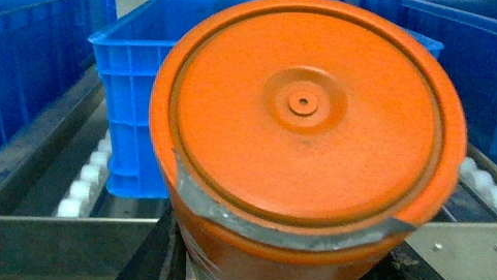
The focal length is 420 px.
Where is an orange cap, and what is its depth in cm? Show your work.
Pixel: (302, 109)
Edge pixels: (151, 115), (462, 115)
Apparent size = 462 - 151 = 311 px
Physical size ≈ 4.8 cm
Distance = focal length × physical size / apparent size = 420 × 4.8 / 311 = 6.5 cm
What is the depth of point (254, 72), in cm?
6.6
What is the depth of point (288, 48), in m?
0.067
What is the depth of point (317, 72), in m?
0.066
